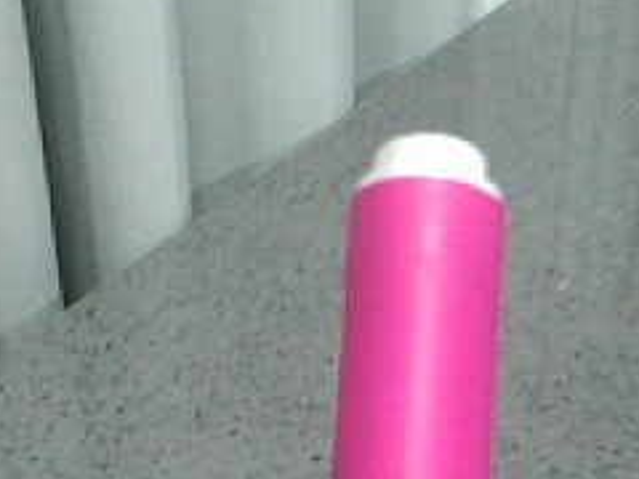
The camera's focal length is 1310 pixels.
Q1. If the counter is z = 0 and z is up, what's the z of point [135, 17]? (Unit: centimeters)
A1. 7.7 cm

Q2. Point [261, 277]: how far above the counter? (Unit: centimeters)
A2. 0.0 cm

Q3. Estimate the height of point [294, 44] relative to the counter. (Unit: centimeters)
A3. 3.0 cm

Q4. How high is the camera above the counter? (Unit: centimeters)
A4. 25.3 cm

